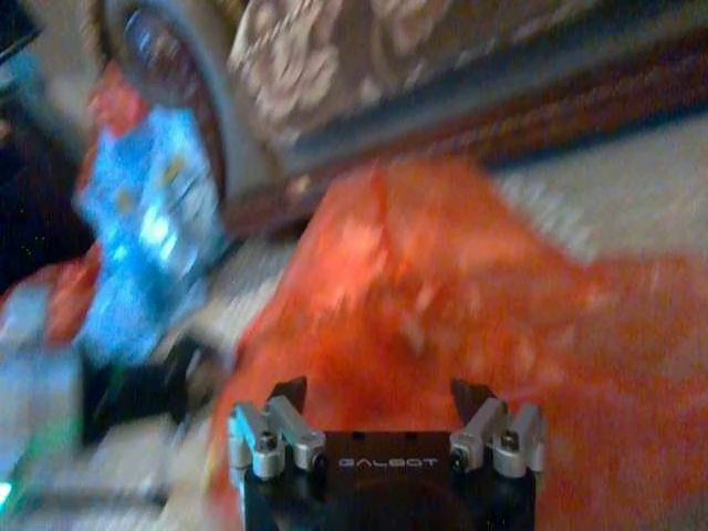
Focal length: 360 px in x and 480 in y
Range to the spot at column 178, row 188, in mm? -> I'd say 1038 millimetres.
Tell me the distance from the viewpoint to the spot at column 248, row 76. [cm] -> The camera is 69 centimetres from the spot at column 248, row 76.
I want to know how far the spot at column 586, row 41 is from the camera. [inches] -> About 23 inches from the camera.
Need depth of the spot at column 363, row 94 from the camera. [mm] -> It's about 631 millimetres away.
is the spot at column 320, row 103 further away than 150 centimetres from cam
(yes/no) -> no
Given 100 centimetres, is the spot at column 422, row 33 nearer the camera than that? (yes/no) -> yes
